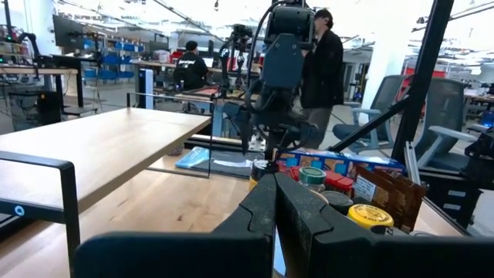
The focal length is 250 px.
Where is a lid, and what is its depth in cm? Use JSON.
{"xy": [311, 174], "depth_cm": 39.6}
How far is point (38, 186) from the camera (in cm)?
20.5
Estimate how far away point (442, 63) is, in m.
3.784
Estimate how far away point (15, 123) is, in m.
3.019
